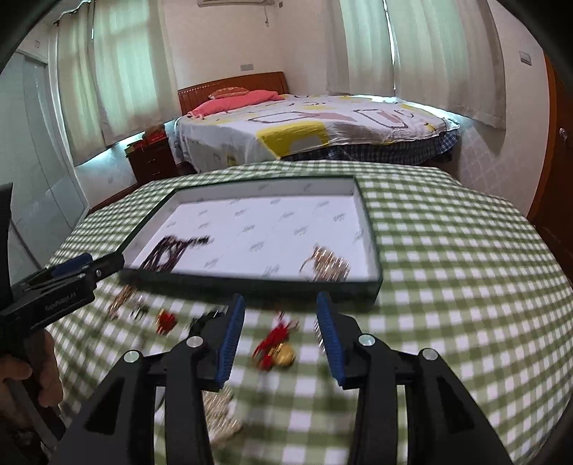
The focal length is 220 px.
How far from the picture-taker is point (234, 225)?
31.5 centimetres

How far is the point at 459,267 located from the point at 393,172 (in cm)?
31.9

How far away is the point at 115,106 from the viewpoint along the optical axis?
1421 mm

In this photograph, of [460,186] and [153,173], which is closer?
[460,186]

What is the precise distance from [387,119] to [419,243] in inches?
34.35

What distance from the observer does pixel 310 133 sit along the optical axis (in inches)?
22.32

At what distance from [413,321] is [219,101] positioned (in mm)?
2297

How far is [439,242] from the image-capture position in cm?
23.3

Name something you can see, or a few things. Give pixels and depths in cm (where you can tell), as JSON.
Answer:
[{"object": "shallow white-lined tray", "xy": [371, 229], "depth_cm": 21.9}, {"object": "red-and-gold ornament", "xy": [276, 347], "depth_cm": 16.4}, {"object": "gold chain", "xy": [328, 267]}, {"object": "pale chain", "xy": [218, 411]}, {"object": "dark red bead necklace", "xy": [168, 252]}]

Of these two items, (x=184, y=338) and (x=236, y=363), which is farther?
(x=184, y=338)

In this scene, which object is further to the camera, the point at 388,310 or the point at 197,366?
the point at 388,310

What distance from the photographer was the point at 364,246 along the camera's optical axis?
24.4 centimetres

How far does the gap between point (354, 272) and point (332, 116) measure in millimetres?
700

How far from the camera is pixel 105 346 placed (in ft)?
0.57

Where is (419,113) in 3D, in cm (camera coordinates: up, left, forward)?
(81.8, -86.4, 96.4)

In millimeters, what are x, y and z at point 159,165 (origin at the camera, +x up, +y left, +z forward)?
(804, 1198, 1850)

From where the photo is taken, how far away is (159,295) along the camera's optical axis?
9.03 inches

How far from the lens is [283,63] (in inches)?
84.06
